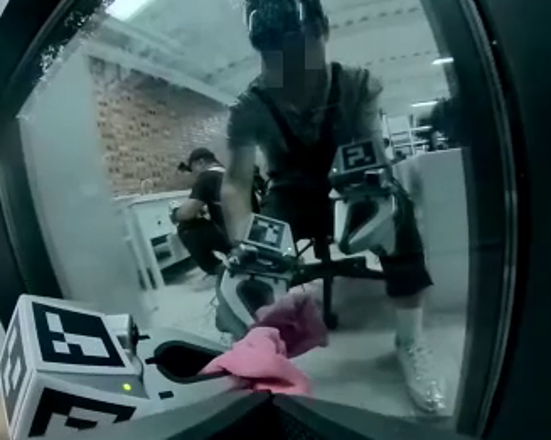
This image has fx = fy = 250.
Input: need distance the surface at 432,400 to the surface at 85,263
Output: 97.6 cm
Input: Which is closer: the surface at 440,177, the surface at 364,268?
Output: the surface at 440,177
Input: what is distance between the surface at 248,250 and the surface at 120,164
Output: 255.6 cm
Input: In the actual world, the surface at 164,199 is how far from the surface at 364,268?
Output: 174.7 cm
